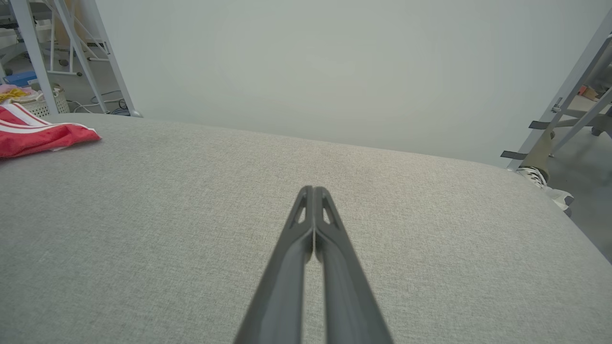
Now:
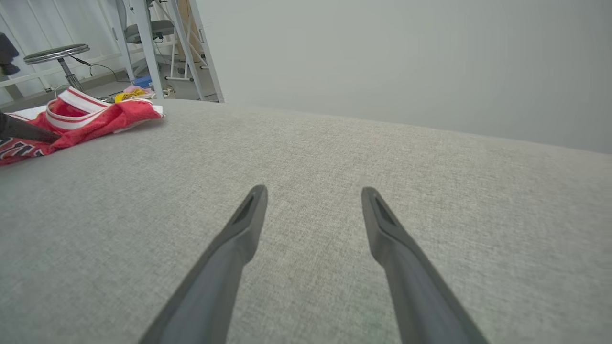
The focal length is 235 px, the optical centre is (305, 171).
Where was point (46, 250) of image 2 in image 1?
[55, 233]
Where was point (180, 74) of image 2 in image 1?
[63, 67]
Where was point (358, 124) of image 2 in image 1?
[252, 138]
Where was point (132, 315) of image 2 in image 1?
[137, 246]
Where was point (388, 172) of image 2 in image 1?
[263, 168]
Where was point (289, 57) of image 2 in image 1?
[198, 76]
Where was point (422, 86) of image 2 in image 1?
[300, 105]
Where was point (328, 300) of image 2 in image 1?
[230, 223]
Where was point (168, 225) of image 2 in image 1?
[139, 207]
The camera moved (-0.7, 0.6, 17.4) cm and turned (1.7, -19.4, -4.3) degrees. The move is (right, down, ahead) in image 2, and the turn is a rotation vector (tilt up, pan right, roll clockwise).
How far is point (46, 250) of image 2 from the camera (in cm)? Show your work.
Same point in image 1: (55, 233)
Lens distortion: too large to triangulate
Depth: about 15.1 cm
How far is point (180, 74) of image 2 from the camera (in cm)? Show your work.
Same point in image 1: (63, 67)
Lens distortion: too large to triangulate
Depth: about 234.6 cm
